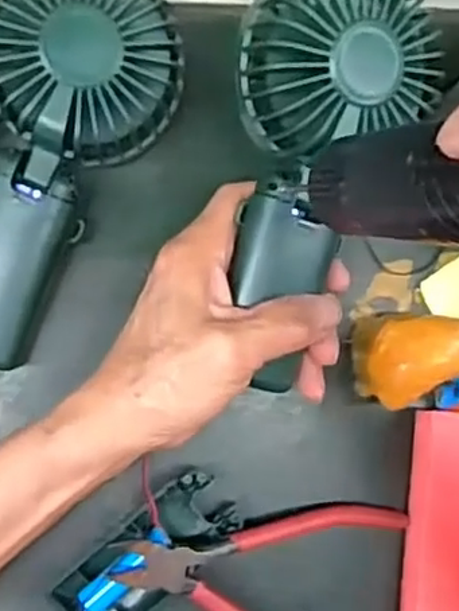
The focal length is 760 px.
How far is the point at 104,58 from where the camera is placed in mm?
330

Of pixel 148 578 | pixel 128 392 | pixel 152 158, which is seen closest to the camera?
pixel 128 392

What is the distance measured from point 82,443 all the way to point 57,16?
176mm

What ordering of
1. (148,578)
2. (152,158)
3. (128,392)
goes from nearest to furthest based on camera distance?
(128,392)
(148,578)
(152,158)

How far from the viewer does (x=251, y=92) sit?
333mm

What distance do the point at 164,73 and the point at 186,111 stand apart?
4.3 centimetres

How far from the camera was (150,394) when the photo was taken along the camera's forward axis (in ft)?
1.00

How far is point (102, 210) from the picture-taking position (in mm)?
380

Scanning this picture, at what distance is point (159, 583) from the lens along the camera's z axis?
35.1cm

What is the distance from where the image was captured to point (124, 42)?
1.091 ft

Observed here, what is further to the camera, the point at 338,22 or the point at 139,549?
the point at 139,549

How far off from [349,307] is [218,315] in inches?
3.72

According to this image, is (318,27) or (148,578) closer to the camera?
(318,27)

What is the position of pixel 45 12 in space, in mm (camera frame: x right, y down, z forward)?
(-76, -119, 326)

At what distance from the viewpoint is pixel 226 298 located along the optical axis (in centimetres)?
32.2

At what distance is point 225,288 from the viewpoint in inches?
12.70

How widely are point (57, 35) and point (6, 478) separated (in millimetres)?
185

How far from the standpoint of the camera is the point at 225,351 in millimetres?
302

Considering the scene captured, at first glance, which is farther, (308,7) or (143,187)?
(143,187)

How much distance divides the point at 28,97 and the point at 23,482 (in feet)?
0.53

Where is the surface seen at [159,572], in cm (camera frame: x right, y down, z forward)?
(-3.3, 12.7, 35.1)

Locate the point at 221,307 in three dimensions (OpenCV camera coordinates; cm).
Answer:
(-0.3, 0.1, 32.0)

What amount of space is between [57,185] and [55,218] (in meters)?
0.01
